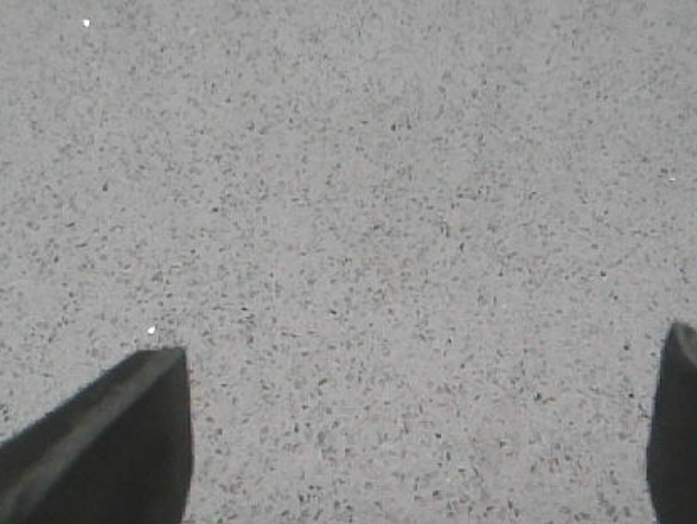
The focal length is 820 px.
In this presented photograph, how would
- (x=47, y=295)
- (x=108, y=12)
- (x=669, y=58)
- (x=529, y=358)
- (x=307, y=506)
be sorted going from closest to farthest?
(x=307, y=506) → (x=529, y=358) → (x=47, y=295) → (x=669, y=58) → (x=108, y=12)

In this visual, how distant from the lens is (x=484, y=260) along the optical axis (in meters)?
0.330

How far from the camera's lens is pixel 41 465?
8.2cm

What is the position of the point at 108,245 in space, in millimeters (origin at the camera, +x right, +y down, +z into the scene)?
(-95, -7, 342)

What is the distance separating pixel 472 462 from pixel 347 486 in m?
0.042

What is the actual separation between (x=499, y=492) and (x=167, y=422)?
0.190 metres

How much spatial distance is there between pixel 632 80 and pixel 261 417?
0.239 meters

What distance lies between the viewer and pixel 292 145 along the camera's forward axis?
37.0 cm

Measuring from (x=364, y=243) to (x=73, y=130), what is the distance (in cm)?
14.5

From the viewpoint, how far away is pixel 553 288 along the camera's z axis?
32.1 cm

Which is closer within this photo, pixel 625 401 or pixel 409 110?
pixel 625 401

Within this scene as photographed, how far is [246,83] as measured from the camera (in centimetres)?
39.4

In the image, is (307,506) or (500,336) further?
(500,336)

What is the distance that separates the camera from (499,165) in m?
0.359

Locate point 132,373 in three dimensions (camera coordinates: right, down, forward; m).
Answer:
(-0.026, 0.013, 0.105)

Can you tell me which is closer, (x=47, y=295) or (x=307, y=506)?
(x=307, y=506)

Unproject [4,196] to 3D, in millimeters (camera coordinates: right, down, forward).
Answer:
(-142, -28, 358)

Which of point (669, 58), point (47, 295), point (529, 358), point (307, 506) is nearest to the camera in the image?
point (307, 506)

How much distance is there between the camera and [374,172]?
1.179ft

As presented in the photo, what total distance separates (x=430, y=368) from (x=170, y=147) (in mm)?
157

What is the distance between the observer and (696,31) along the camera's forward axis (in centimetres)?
40.9

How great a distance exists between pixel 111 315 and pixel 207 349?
4.0 cm

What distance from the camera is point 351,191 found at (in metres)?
0.353
